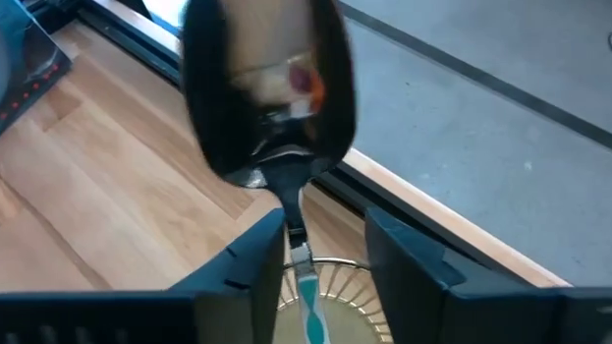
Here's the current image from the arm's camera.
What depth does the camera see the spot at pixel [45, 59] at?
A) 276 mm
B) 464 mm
A)
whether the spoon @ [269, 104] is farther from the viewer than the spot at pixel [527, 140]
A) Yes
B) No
B)
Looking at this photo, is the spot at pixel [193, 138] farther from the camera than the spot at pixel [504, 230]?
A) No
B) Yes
A)
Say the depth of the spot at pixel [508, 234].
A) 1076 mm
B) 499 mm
A)
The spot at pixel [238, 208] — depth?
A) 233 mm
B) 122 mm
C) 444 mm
A)
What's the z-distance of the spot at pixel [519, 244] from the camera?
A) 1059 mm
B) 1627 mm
A)
